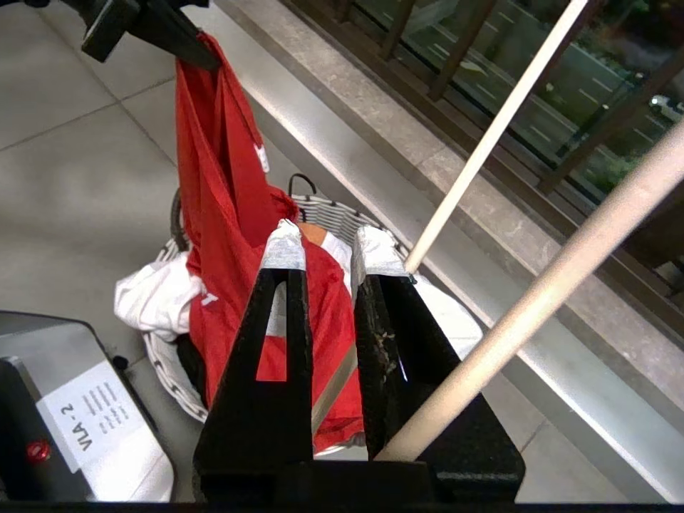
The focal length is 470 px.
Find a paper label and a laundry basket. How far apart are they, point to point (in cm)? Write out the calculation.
Paper label: pixel (89, 412), depth ≈ 58.1 cm
Laundry basket: pixel (323, 212), depth ≈ 69.8 cm
Difference across the image ≈ 39.9 cm
Depth difference = 69.8 - 58.1 = 11.7 cm
Straight-line distance = sqrt(difference across the image^2 + depth difference^2) = sqrt(39.9^2 + 11.7^2) = 41.6 cm
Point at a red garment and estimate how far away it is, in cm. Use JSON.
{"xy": [234, 209], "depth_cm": 42.5}
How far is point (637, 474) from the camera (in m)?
0.810
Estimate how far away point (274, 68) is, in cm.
102.0
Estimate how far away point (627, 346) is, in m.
0.707
